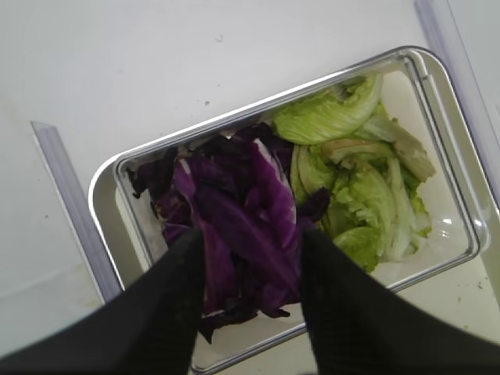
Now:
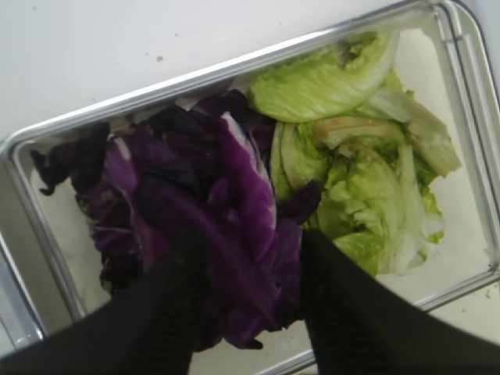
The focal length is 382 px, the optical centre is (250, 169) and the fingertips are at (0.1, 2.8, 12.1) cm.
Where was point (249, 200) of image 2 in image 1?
[276, 202]
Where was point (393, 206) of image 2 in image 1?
[386, 205]
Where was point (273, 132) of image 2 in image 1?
[291, 152]
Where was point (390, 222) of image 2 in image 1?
[384, 217]
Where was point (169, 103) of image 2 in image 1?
[215, 134]
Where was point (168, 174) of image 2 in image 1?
[216, 184]
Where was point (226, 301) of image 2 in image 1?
[261, 279]
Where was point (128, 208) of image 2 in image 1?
[189, 209]
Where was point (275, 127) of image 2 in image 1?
[293, 149]
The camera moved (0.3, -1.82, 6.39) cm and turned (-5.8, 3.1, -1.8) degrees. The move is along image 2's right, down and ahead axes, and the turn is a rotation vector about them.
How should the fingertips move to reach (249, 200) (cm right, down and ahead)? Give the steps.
Same point in image 1: (276, 202)
Lens distortion: small
Without the rotation = (276, 202) rotated by (5.8, -3.1, 1.8) degrees = (255, 164)
Parallax in y = 164 − 200 = -36 px
Pixels from centre = 164 − 169 = -5 px
Depth = (focal length × move down − pixels from centre × move ahead) / parallax = (382 × (-1.82) − (-5) × 6.39) / (-36) = (-695.24 − (-31.95)) / (-36) = -663.29 / (-36) = 18.4 cm
Right of the camera = (x − centre x) × depth / focal length = (249 − 250) × 18.4 / 382 = 0.0 cm
Down from the camera = (y − centre y) × depth / focal length = (200 − 169) × 18.4 / 382 = 1.5 cm
From the fingertips = (right, down, depth) − fingertips = (0.0, 1.5, 18.4) − (0.1, 2.8, 12.1) = (-0.1, -1.3, 6.3) cm
Between the fingers? no
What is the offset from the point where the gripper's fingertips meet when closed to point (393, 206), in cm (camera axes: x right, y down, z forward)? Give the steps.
Same point in image 1: (386, 205)
Lens distortion: small
Without the rotation = (386, 205) rotated by (5.8, -3.1, 1.8) degrees = (362, 170)
Parallax in y = 170 − 206 = -36 px
Pixels from centre = 170 − 169 = 1 px
Depth = (focal length × move down − pixels from centre × move ahead) / parallax = (382 × (-1.82) − 1 × 6.39) / (-36) = (-695.24 − 6.39) / (-36) = -701.63 / (-36) = 19.5 cm
Right of the camera = (x − centre x) × depth / focal length = (393 − 250) × 19.5 / 382 = 7.3 cm
Down from the camera = (y − centre y) × depth / focal length = (206 − 169) × 19.5 / 382 = 1.9 cm
From the fingertips = (right, down, depth) − fingertips = (7.3, 1.9, 19.5) − (0.1, 2.8, 12.1) = (7.2, -0.9, 7.4) cm
Between the fingers? no
